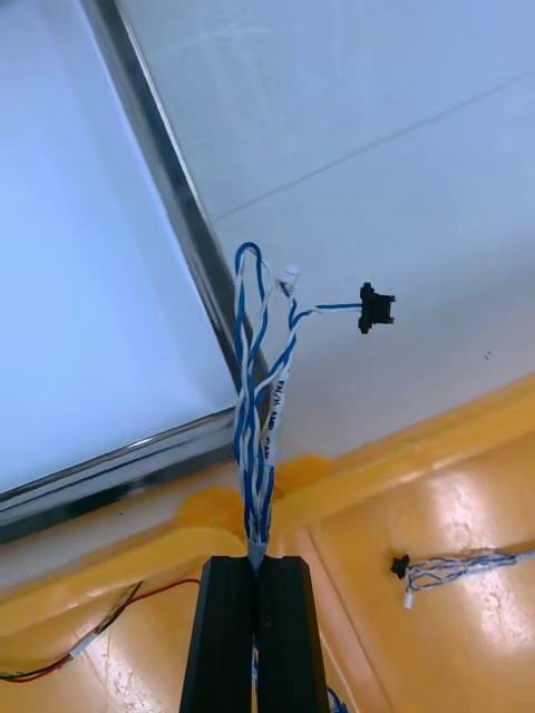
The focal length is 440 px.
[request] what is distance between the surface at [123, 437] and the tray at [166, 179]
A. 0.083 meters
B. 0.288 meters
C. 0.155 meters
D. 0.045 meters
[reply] C
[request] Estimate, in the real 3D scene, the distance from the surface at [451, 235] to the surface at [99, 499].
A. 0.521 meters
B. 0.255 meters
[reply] B
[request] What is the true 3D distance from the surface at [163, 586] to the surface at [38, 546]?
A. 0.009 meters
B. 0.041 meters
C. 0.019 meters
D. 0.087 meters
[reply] D
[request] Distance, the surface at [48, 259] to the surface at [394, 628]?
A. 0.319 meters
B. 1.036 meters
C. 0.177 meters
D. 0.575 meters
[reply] A
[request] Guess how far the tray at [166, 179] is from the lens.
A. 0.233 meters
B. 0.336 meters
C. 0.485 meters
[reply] A
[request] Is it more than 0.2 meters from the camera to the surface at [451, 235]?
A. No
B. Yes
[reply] B
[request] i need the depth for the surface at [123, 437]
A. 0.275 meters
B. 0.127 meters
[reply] A
